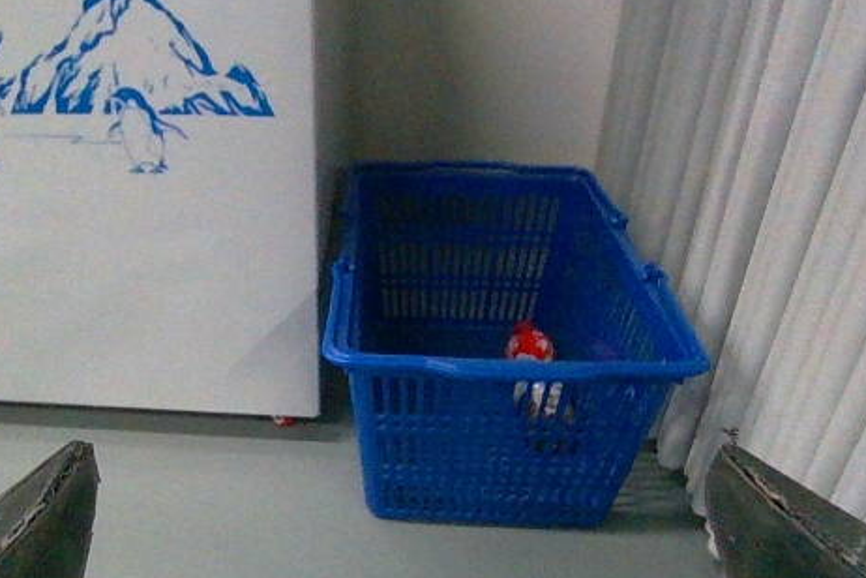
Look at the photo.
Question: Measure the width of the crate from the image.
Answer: 13.0 in

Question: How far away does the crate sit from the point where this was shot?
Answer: 28.5 in

